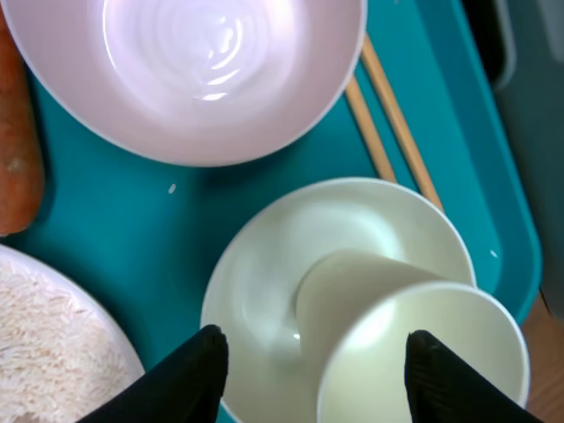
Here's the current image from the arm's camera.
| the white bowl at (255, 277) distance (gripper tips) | 9.1 cm |
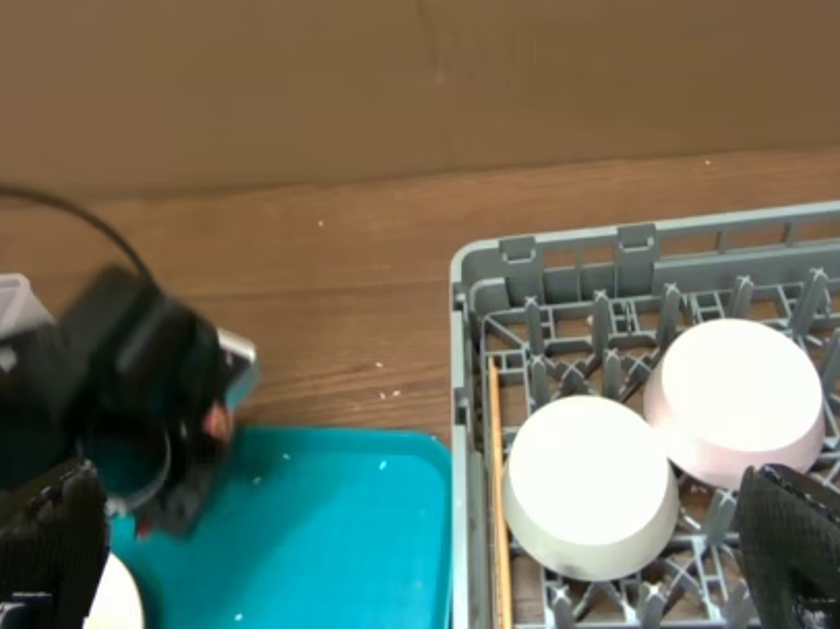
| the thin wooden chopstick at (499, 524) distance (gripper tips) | 40.9 cm |
